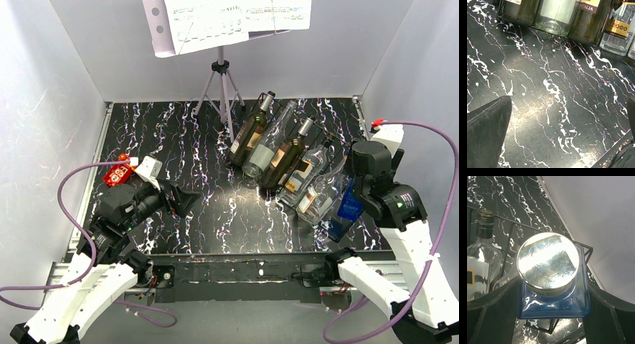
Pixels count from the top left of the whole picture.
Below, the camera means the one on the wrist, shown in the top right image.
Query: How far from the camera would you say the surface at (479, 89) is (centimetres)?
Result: ~39.5 cm
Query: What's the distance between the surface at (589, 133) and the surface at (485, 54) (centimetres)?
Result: ~27.5 cm
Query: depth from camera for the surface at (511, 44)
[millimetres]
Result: ~454 mm
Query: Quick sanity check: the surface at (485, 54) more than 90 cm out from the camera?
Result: no
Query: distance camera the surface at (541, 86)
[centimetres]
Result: ~43.2 cm
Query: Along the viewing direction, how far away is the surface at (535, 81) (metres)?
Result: ~0.433 m
